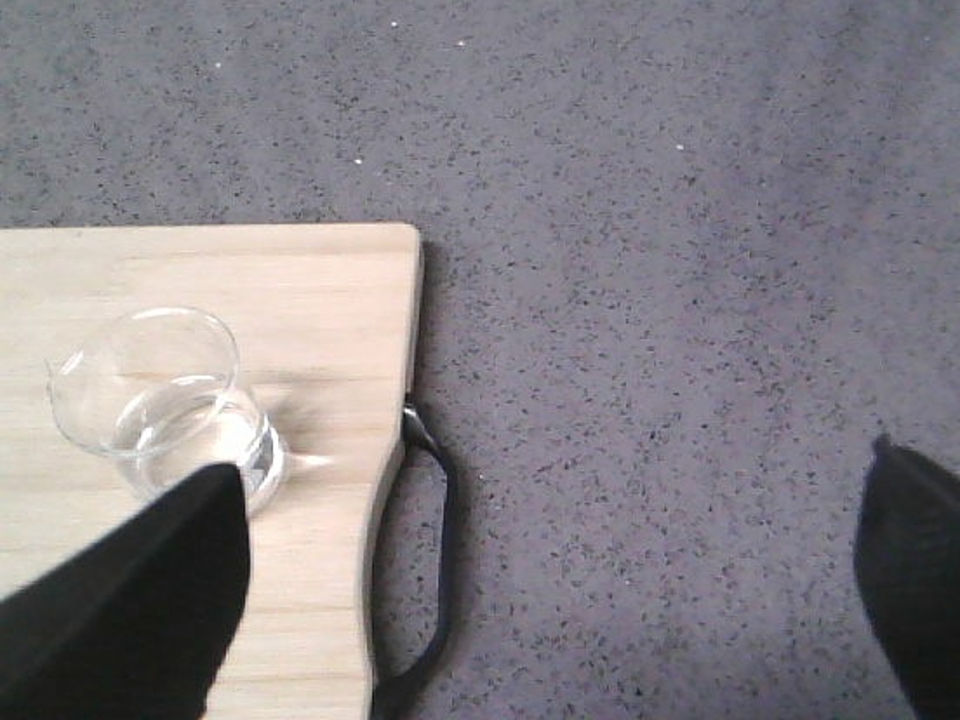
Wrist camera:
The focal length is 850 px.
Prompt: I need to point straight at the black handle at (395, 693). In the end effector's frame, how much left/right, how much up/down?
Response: Left by 0.047 meters and down by 0.126 meters.

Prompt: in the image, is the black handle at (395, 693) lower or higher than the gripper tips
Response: Lower.

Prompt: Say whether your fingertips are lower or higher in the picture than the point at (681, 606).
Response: Higher.

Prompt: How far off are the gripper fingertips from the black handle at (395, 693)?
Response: 0.163 meters.

